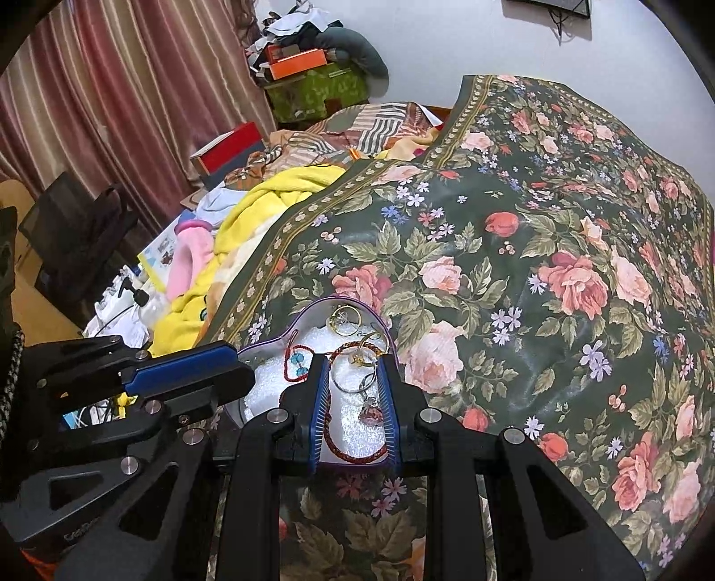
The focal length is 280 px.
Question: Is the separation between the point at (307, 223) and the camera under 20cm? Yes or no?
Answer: No.

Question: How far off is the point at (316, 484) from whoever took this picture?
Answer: 12.7cm.

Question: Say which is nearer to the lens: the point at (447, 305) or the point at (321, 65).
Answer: The point at (447, 305).

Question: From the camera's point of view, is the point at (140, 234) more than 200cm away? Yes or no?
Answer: No.

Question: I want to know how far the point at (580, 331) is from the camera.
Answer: 13.2cm.

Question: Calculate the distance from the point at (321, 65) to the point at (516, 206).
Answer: 140.7cm.

